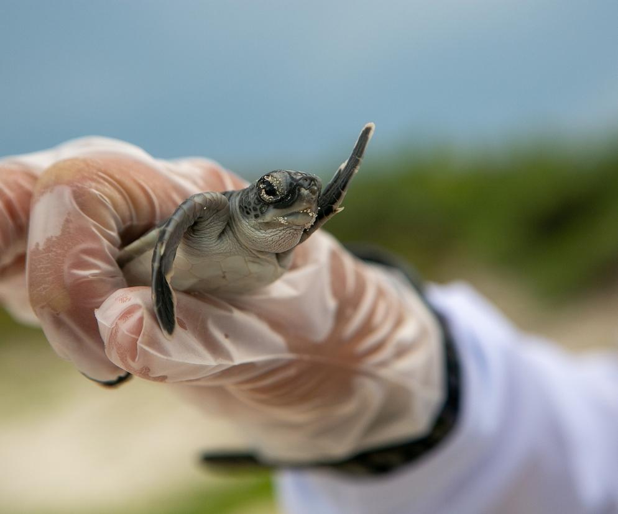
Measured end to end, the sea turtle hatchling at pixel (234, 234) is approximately 7.5cm.
